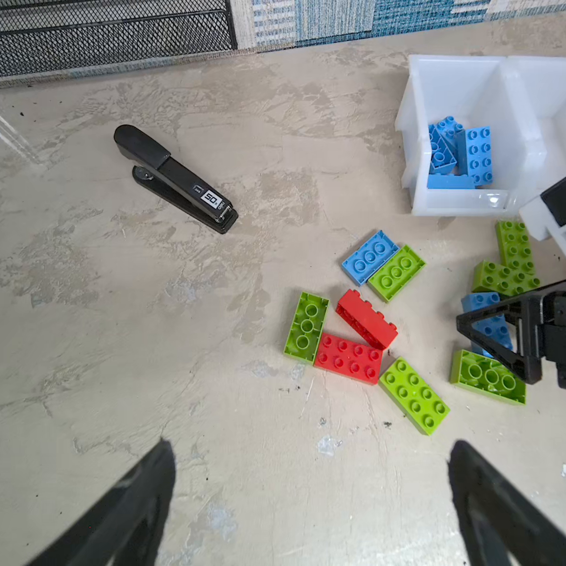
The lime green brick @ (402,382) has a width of 33 mm.
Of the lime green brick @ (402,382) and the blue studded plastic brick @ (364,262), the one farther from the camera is the blue studded plastic brick.
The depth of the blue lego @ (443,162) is 407 mm.
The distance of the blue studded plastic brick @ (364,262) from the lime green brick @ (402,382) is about 125 mm.
